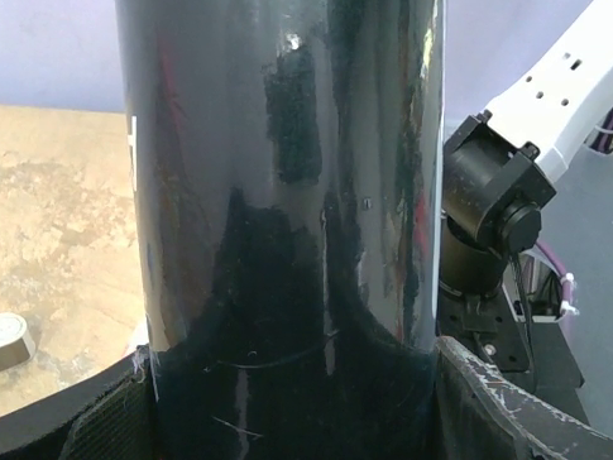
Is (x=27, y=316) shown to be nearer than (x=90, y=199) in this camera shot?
Yes

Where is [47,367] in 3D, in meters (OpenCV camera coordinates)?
(-0.181, 0.097, 0.387)

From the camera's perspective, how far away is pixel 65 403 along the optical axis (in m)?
0.097

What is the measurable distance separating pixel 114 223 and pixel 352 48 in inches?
18.19

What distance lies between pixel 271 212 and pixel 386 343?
32 millimetres

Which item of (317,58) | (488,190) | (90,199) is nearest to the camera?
(317,58)

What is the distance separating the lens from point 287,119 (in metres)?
0.084

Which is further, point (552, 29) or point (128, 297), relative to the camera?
point (552, 29)

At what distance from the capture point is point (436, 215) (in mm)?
104

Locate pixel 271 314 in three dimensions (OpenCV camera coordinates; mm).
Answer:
(-6, 14, 92)

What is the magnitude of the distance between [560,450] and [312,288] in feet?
0.148

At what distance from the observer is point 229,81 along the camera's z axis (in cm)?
8.4

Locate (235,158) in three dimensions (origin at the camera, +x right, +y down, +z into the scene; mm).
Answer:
(-11, -11, 87)

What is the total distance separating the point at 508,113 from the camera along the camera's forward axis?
1.246 feet

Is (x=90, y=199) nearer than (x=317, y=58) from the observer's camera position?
No

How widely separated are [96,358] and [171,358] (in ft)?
1.074

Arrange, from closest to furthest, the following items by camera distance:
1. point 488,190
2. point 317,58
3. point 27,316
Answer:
point 317,58 < point 488,190 < point 27,316

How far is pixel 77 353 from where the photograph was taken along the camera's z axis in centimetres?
39.9

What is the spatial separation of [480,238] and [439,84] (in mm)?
305

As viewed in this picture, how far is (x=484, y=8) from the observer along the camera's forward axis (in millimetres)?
625

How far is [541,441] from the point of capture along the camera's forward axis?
0.259 ft

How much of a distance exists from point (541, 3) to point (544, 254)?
309 millimetres

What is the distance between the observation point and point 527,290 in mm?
484
